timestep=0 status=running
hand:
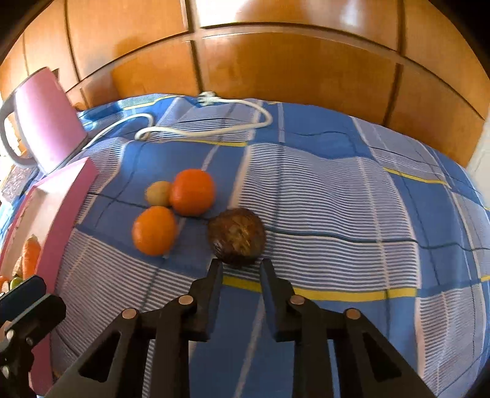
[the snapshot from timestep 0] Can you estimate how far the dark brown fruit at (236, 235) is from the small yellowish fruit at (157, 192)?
Around 83 millimeters, point to point.
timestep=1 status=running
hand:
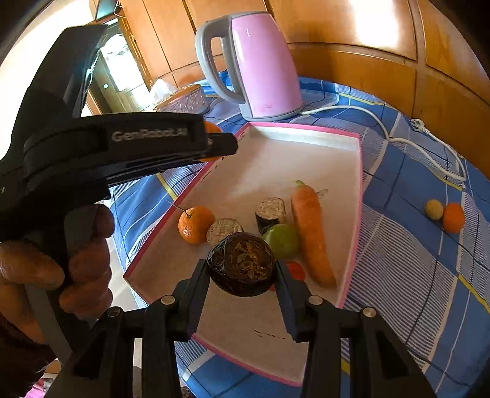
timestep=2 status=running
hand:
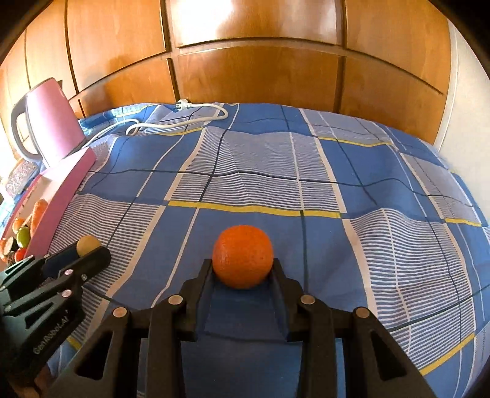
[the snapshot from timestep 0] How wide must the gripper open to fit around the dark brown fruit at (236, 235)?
Around 38 millimeters across.
